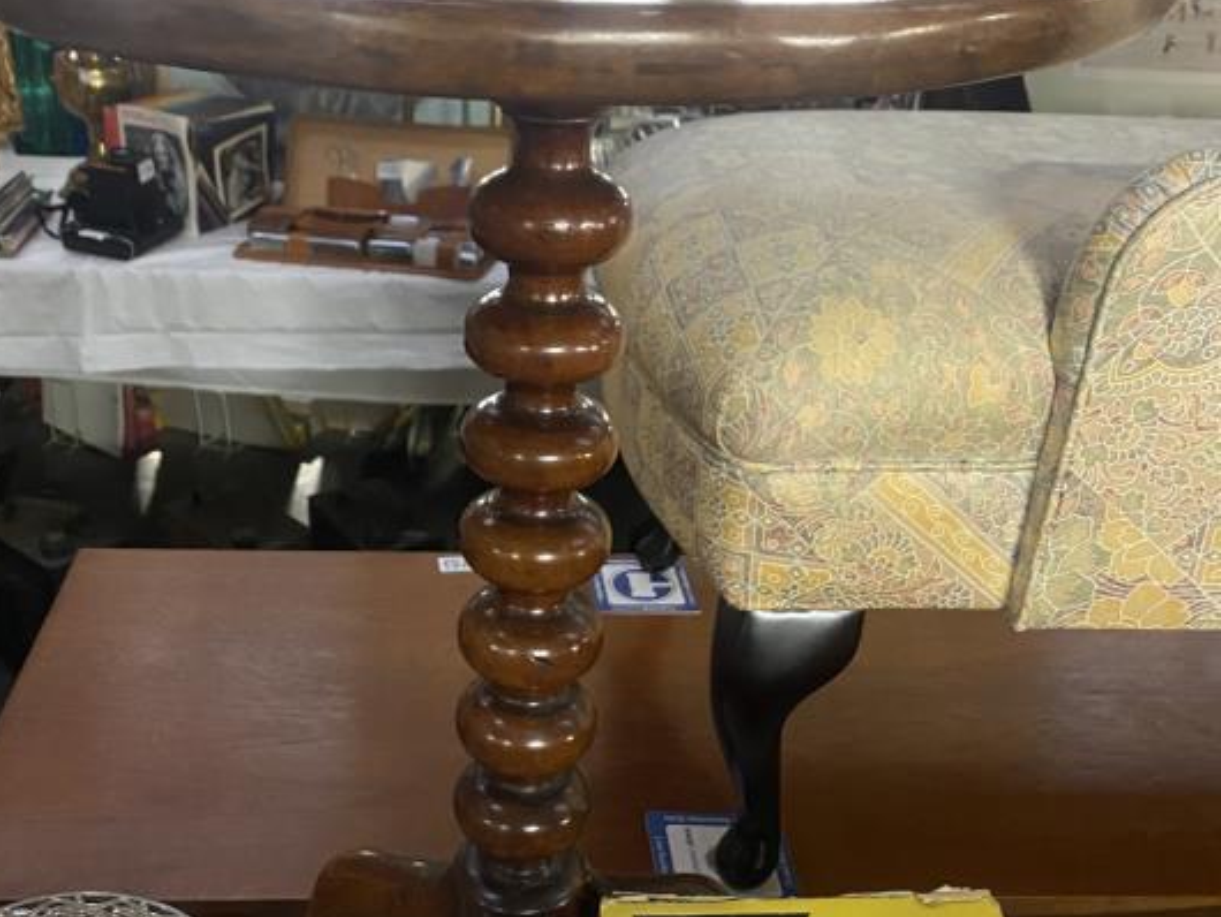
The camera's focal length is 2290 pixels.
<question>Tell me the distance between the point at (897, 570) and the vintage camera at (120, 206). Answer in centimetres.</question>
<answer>Just about 124.5 cm.</answer>
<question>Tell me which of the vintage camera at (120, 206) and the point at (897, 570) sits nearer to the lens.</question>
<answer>The point at (897, 570) is nearer.</answer>
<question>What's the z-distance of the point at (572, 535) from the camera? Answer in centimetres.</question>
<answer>About 197.8 cm.</answer>
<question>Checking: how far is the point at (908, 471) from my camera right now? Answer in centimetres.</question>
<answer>It's about 217.2 cm away.</answer>
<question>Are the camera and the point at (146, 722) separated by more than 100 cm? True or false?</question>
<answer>True.</answer>
